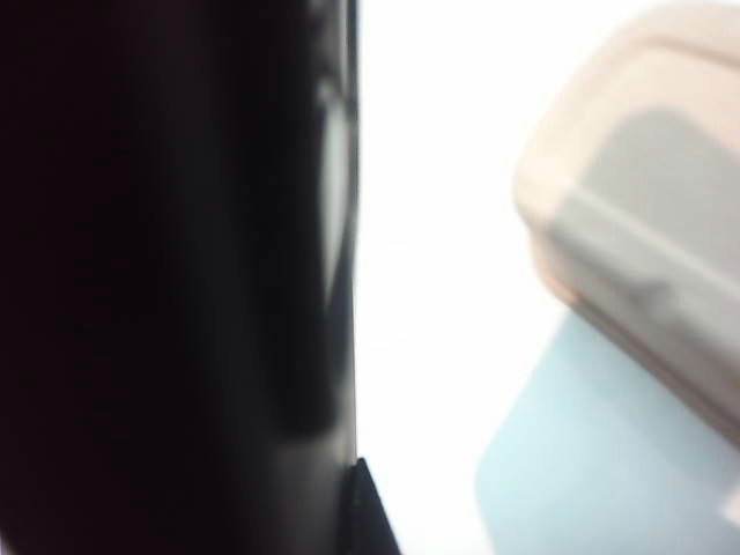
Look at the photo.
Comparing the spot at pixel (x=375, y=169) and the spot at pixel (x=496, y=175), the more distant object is the spot at pixel (x=375, y=169).
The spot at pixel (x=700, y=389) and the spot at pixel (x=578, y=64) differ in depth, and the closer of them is the spot at pixel (x=700, y=389).
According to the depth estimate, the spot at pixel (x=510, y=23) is 0.291 meters from the camera.
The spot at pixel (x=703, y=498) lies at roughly 0.157 meters from the camera.
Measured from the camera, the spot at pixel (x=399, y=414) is 0.256 meters away.
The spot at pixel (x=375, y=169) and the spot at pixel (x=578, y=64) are 0.136 meters apart.
